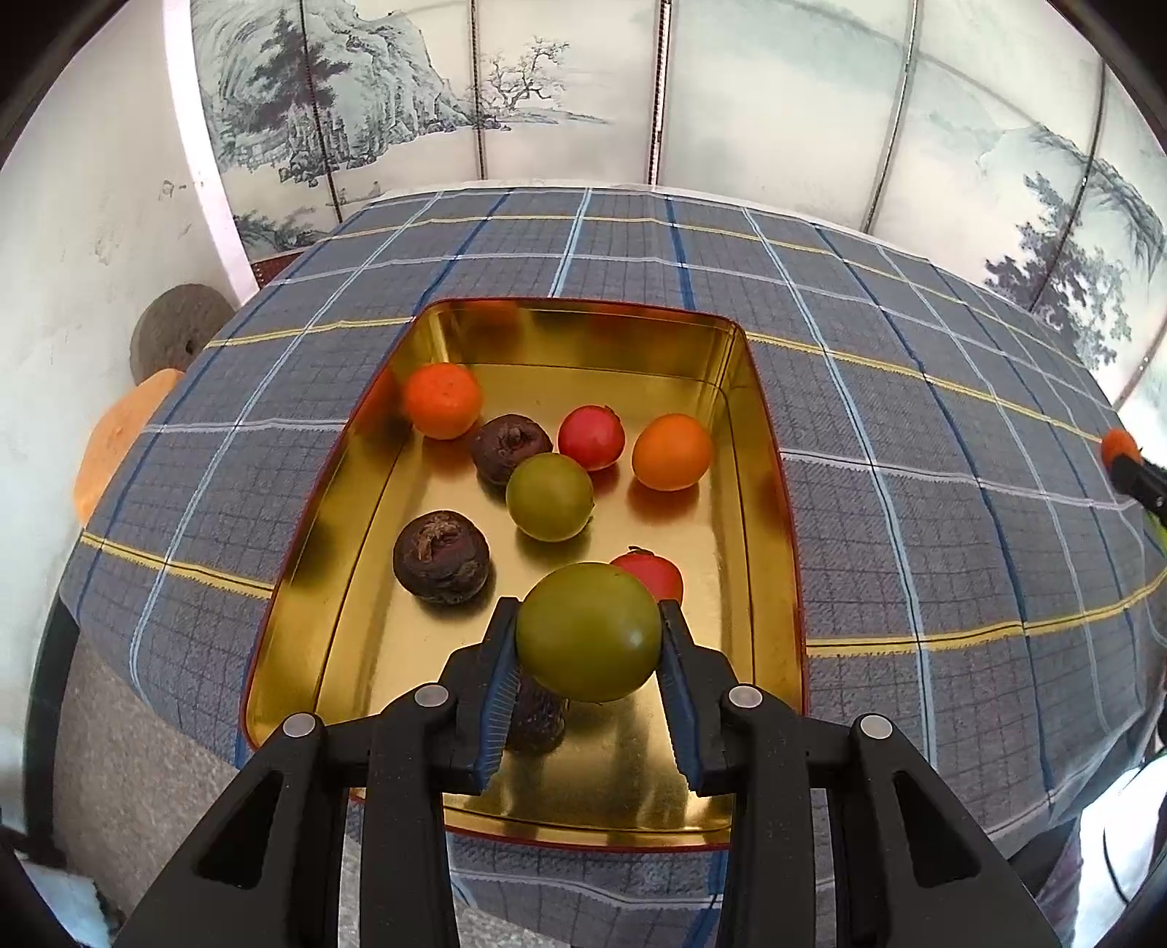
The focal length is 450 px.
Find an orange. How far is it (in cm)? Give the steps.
Position in the image: (675, 449)
Opposite edges: (633, 452), (712, 452)
Apparent span = 712 - 633 = 79 px
Actual span ~ 3.6 cm
Distance = focal length * actual span / apparent span = 450 * 3.6 / 79 = 20.5 cm
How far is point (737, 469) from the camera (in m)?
0.21
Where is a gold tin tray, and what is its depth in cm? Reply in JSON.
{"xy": [346, 643], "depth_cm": 16.4}
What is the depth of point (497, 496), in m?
0.21
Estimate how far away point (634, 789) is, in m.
0.14
